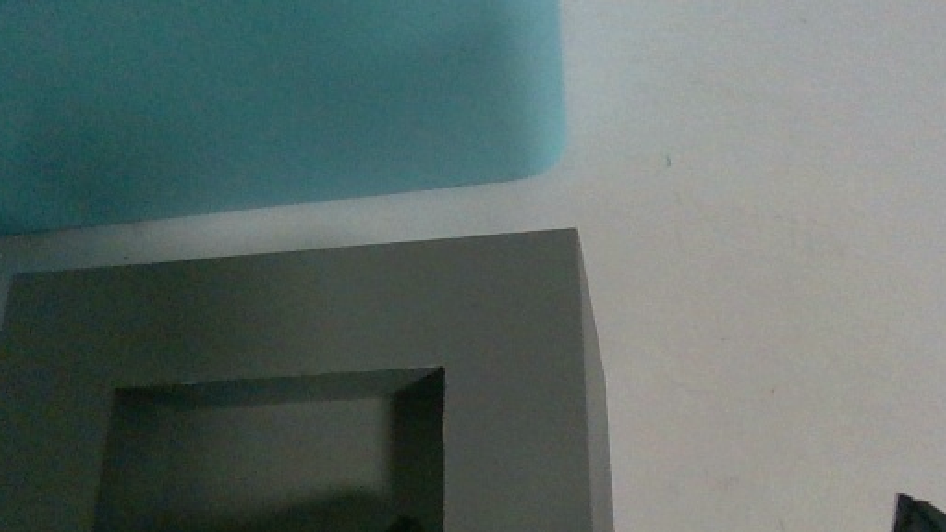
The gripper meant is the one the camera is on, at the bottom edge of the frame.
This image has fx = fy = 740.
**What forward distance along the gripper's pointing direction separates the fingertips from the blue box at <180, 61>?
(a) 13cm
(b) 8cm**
(b) 8cm

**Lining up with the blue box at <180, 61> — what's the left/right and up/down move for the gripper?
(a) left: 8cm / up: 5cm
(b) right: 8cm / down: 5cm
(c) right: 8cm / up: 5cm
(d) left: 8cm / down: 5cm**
(a) left: 8cm / up: 5cm

